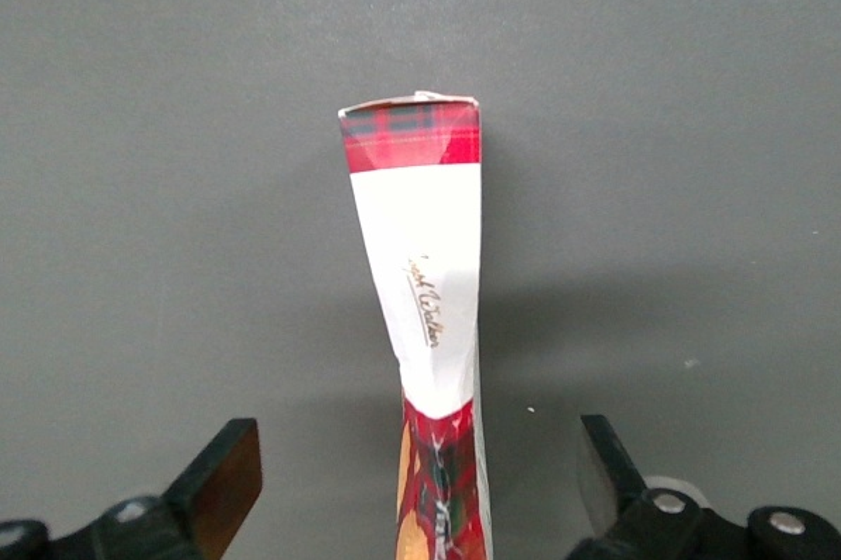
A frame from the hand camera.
How far left or right of the fingertips is the box at [424, 268]? I need it in cm.
0.3 centimetres right
Where along the depth axis is the box at [424, 268], counting from the camera? I need it in cm.
Approx. 16.8 centimetres
need the TCP aimed at the box at [424, 268], camera frame up or down?
Up
